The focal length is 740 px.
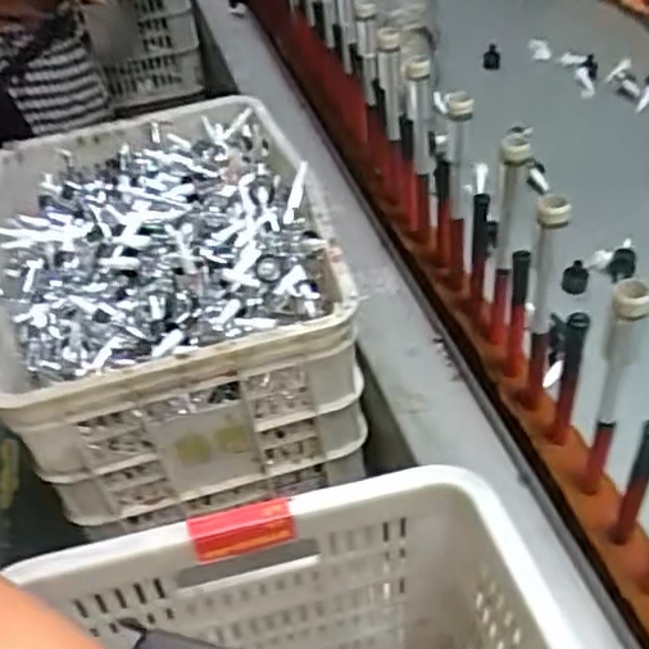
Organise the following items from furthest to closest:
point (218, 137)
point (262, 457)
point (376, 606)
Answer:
point (218, 137) → point (262, 457) → point (376, 606)

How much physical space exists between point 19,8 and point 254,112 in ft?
2.133

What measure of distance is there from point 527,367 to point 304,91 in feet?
2.648

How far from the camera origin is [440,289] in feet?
2.937

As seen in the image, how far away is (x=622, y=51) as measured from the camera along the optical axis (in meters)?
1.310

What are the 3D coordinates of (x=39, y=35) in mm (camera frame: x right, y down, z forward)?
(-490, -482, 1444)

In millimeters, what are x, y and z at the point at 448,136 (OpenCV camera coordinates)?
(186, -264, 1154)

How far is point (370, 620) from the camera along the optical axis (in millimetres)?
615

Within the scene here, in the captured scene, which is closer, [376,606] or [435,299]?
[376,606]

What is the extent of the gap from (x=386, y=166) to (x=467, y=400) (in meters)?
0.407

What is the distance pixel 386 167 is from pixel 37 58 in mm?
745

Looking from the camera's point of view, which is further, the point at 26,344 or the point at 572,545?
the point at 26,344

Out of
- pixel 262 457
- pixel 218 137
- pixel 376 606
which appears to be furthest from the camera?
pixel 218 137

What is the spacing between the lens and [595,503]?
612 millimetres

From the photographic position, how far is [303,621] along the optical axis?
0.594m

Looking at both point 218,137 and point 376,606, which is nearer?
point 376,606

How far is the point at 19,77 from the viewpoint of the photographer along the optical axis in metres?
1.457

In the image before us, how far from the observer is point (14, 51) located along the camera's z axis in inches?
56.23

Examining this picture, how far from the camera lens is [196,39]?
5.500 ft

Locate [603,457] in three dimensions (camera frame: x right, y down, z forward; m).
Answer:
(0.238, 0.114, 0.608)

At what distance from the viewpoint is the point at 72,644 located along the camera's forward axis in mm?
328

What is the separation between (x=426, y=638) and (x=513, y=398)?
0.821 feet

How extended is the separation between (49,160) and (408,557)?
0.715 meters
